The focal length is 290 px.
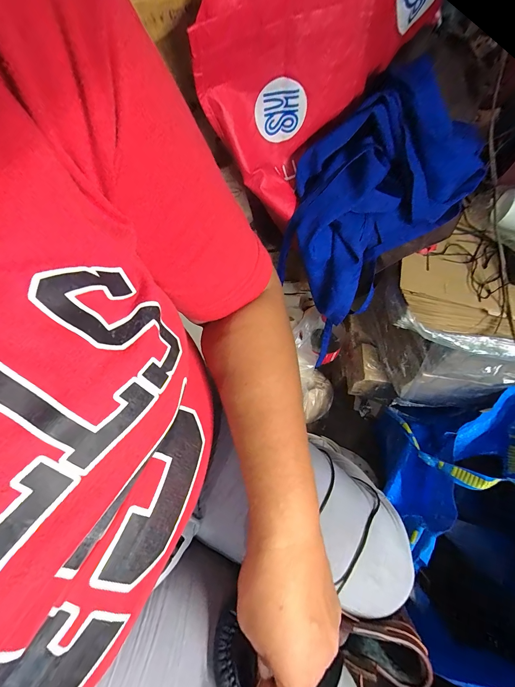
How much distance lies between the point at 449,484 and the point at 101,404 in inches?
20.03

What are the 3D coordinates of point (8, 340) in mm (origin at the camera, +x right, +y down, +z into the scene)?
(-99, -1, 117)

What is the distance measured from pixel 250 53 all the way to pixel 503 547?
74.7 centimetres

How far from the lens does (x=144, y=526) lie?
18.1 cm

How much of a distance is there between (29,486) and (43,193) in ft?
0.372

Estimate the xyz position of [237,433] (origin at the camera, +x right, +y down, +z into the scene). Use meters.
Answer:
(-0.016, 0.072, 0.235)

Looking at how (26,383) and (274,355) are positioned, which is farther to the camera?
(274,355)

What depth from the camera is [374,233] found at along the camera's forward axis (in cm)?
42.5

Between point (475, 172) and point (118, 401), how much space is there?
0.515m

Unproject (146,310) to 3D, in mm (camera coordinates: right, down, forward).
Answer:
(-58, -17, 152)

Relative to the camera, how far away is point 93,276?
0.440 ft

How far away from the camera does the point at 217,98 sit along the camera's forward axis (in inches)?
13.01

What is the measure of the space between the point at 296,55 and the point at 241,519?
485 mm

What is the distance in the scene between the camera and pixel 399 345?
583 mm

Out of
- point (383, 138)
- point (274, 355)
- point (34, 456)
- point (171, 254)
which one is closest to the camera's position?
point (34, 456)

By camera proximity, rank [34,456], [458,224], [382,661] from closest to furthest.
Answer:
[34,456]
[382,661]
[458,224]

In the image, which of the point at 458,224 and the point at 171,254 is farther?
the point at 458,224

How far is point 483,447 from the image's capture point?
58.0 centimetres

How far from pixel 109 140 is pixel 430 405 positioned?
63.7 cm

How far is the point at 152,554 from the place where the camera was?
187mm

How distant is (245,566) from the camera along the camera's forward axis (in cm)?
20.4

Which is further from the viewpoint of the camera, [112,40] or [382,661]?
[382,661]

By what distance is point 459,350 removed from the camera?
16.54 inches
